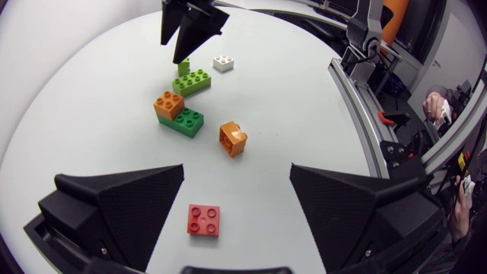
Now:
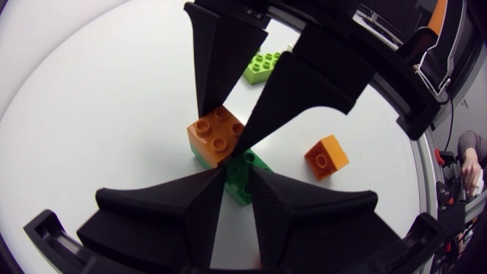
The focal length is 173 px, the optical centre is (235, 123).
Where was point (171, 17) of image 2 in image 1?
[126, 55]
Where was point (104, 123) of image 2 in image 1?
[89, 144]
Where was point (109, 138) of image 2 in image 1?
[93, 152]
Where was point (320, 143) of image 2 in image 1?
[221, 129]
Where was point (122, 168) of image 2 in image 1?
[103, 169]
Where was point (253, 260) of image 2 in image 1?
[186, 215]
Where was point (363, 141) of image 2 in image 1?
[280, 121]
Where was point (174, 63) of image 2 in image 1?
[129, 94]
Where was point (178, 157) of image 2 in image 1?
[135, 155]
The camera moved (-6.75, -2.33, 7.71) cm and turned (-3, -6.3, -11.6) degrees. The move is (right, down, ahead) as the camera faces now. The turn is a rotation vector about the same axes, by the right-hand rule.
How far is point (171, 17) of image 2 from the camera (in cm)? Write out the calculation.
In image 1: (126, 55)
Lens distortion: too large to triangulate
Estimated depth ≈ 31.0 cm
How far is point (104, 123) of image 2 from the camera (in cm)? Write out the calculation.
In image 1: (89, 144)
Lens distortion: too large to triangulate
Estimated depth ≈ 14.8 cm
